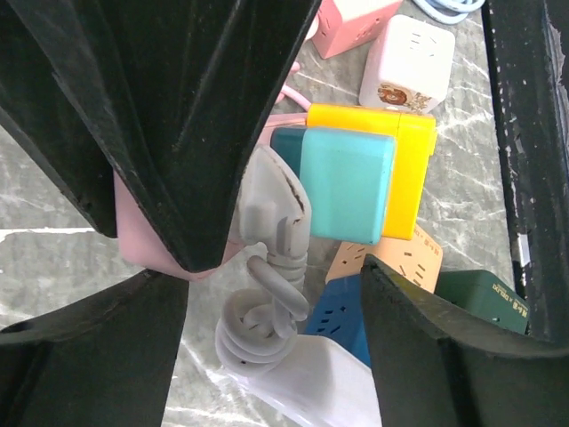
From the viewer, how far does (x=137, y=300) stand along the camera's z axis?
97 millimetres

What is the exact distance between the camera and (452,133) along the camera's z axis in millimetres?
351

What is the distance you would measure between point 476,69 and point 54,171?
386 millimetres

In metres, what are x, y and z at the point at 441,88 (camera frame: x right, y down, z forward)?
(0.121, -0.096, 0.292)

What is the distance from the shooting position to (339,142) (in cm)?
13.4

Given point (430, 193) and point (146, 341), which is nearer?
point (146, 341)

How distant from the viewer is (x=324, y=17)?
29.2 cm

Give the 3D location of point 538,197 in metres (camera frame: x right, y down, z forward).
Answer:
(0.238, -0.015, 0.354)

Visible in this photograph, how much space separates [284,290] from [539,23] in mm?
428

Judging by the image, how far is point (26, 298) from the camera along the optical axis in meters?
0.272

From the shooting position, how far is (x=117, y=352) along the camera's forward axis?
86mm

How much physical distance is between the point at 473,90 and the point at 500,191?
10.0 centimetres

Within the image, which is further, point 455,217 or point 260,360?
point 455,217

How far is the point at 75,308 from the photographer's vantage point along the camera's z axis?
0.091 meters

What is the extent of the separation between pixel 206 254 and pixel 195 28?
0.055 metres

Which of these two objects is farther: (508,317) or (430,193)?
(430,193)

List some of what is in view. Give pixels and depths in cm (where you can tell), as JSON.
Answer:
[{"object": "grey coiled cord", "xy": [266, 311]}, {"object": "pink plug", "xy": [137, 245], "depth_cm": 10.9}]

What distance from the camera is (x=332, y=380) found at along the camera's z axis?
15.9 cm
